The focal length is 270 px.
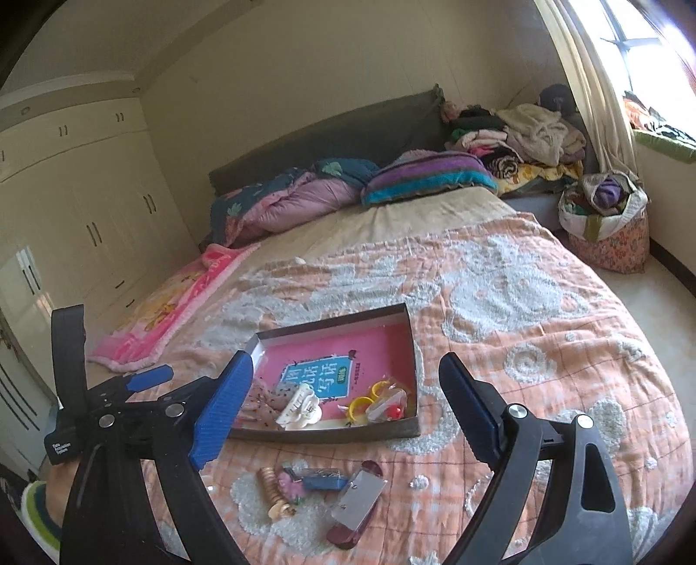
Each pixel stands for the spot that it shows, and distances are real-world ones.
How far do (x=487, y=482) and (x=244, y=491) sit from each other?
28.7cm

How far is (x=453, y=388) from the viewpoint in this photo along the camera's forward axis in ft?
0.337

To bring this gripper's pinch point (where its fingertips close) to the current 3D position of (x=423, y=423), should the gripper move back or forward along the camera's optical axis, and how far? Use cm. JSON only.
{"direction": "forward", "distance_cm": 14.5}

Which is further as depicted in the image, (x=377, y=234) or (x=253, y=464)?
(x=377, y=234)

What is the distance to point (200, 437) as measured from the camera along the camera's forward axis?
6.7 centimetres

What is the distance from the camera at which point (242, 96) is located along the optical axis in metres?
1.925

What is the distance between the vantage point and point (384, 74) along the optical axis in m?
1.672

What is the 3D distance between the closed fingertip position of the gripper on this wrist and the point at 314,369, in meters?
0.308

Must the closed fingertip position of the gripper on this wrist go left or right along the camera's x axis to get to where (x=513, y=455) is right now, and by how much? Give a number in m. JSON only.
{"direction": "right", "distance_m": 0.046}

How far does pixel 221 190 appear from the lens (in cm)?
223.7

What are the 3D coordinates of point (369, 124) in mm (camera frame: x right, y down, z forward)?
(179, -1238, 1798)

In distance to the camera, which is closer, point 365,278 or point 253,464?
point 253,464

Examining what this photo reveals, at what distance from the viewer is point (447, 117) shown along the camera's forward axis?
61.36 inches

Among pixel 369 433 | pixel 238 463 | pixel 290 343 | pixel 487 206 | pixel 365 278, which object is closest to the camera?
pixel 369 433

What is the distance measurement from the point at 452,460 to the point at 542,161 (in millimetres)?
1654

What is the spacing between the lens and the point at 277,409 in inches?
13.21

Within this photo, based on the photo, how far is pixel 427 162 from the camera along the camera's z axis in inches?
43.98

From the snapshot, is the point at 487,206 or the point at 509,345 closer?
the point at 509,345

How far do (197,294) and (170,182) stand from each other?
238.6 cm

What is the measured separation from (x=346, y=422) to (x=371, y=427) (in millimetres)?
61

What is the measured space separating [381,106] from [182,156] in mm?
2119

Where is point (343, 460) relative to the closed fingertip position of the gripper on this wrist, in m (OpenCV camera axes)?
(-0.004, 0.171, 0.137)

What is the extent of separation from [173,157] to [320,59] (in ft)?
6.159

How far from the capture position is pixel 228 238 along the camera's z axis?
1.418 metres

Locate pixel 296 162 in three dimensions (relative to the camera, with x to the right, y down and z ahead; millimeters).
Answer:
(-409, -1010, 2021)

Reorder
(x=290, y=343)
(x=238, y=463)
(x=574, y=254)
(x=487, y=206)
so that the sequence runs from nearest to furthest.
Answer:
(x=238, y=463)
(x=290, y=343)
(x=487, y=206)
(x=574, y=254)

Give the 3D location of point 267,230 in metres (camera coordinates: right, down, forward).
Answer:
(-0.440, -0.306, 1.439)
